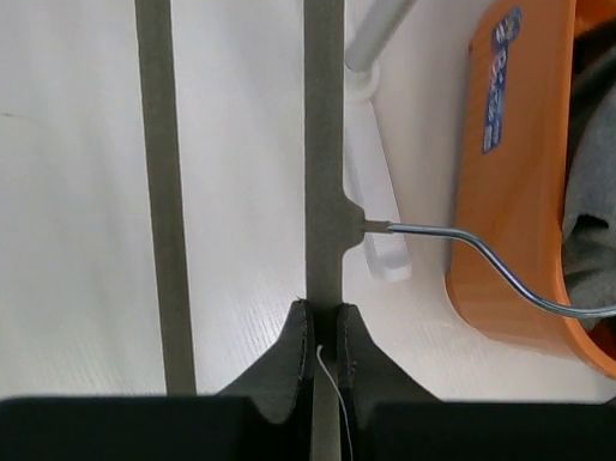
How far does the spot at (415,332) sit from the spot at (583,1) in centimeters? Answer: 37.4cm.
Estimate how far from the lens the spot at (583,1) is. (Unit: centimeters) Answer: 46.3cm.
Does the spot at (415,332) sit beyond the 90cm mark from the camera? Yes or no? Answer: No.
